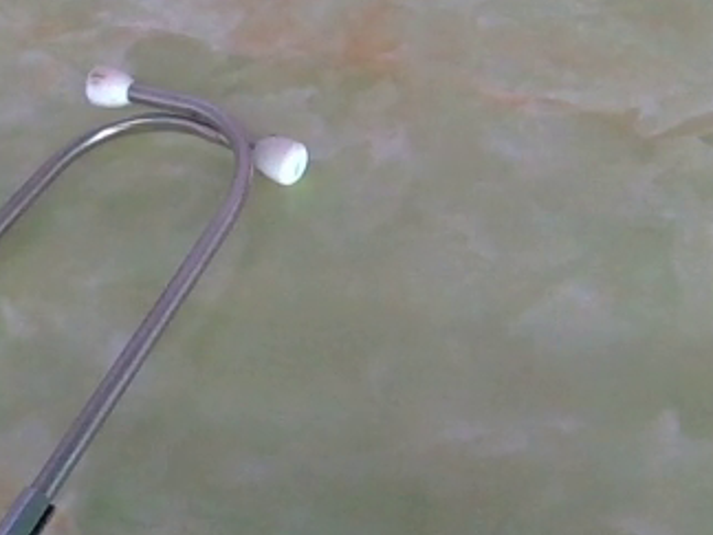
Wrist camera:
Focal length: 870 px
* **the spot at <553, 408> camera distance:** 18.5cm
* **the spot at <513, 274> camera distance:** 20.5cm
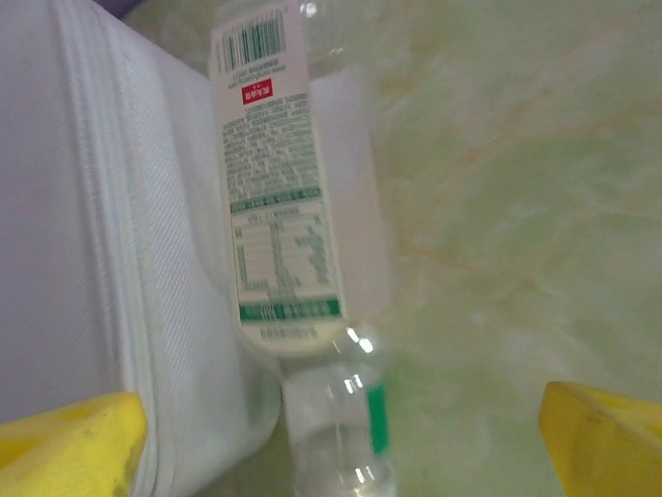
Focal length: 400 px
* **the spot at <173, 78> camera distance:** 18.8cm
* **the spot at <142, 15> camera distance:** 25.6cm
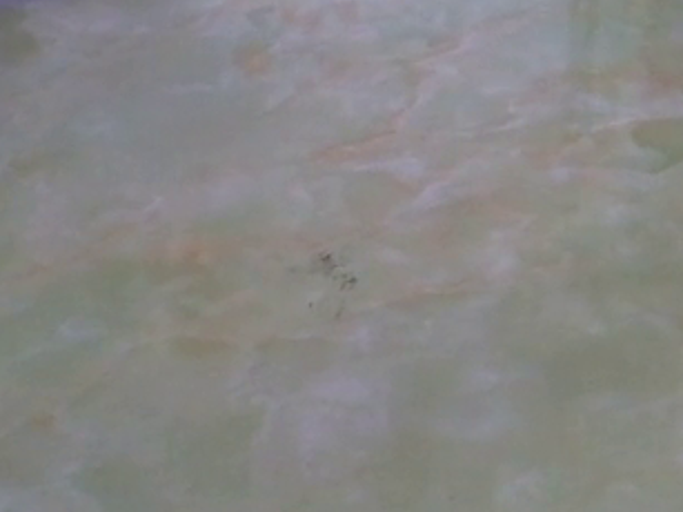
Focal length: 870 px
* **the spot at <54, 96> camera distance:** 34.5cm
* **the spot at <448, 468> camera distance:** 19.4cm
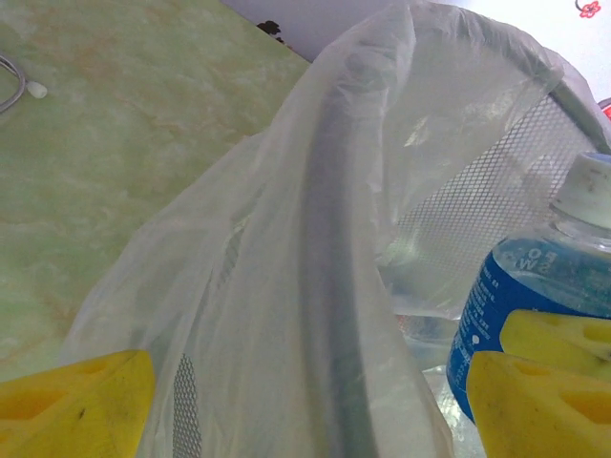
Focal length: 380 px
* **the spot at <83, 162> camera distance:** 31.6cm
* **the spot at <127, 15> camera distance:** 39.3cm
